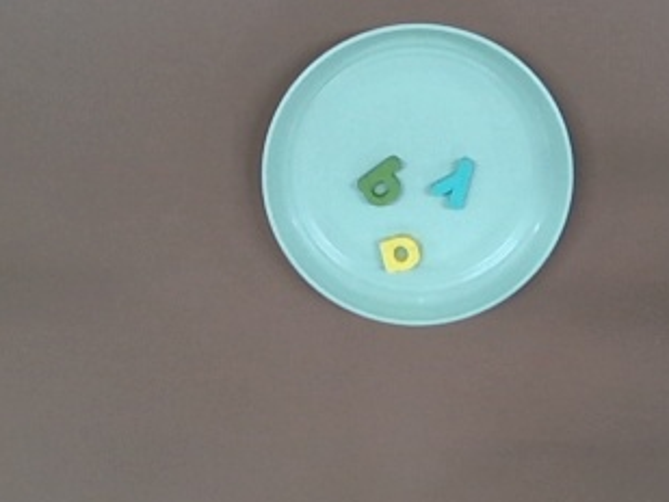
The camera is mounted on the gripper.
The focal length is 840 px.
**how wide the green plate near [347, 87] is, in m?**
About 0.200 meters.

